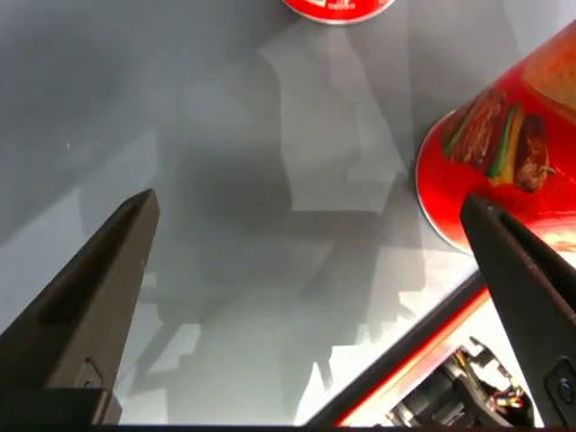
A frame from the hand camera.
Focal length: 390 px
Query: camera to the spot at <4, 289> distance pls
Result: 16.3 centimetres.
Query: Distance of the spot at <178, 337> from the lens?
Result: 16.2 centimetres.
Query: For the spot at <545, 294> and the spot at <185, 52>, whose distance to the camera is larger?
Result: The spot at <185, 52>.
